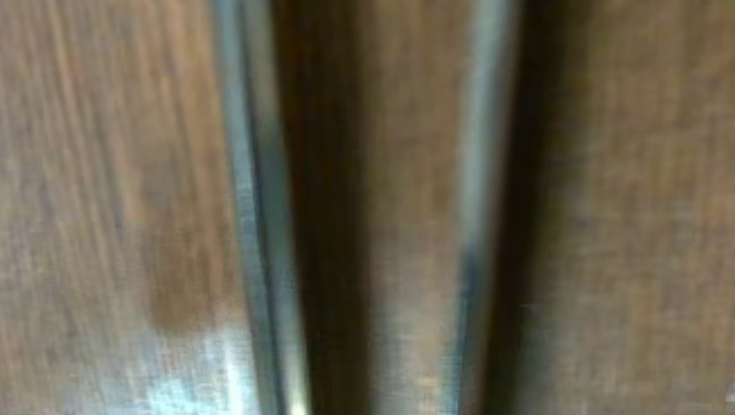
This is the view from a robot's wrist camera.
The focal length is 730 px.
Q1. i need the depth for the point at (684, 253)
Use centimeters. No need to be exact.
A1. Depth: 9 centimeters.

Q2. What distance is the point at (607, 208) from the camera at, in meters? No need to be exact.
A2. The depth is 0.09 meters.

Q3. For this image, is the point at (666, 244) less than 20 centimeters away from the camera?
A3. yes

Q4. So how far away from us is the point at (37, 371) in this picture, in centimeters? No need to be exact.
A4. 12 centimeters.

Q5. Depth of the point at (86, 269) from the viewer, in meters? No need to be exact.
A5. Approximately 0.11 meters.

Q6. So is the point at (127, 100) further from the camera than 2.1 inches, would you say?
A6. yes

